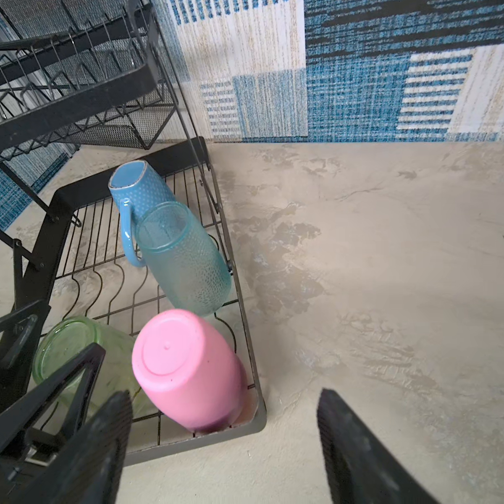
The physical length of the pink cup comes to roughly 115 millimeters.
